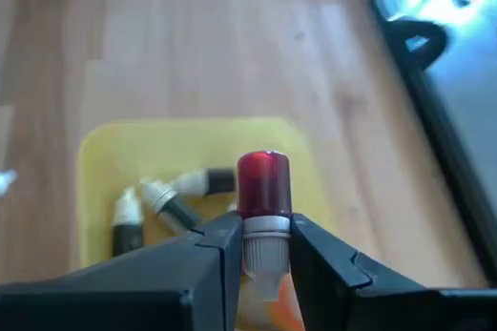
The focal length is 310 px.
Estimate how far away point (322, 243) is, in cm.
7.9
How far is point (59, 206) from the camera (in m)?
0.19
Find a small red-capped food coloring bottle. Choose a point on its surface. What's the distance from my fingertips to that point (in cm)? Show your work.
Where the fingertips would meet: pixel (268, 225), depth ≈ 10.9 cm
Small red-capped food coloring bottle: pixel (263, 192), depth ≈ 10.1 cm
Ahead = object depth - fingertip depth = 10.1 - 10.9 = -0.8 cm
Right of the fingertips ≈ -0.2 cm
Down from the fingertips ≈ -1.2 cm
Total distance = √(ahead² + right² + down²) = √((-0.8)² + (-0.2)² + (-1.2)²) = 1.5 cm
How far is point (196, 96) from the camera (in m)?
0.26
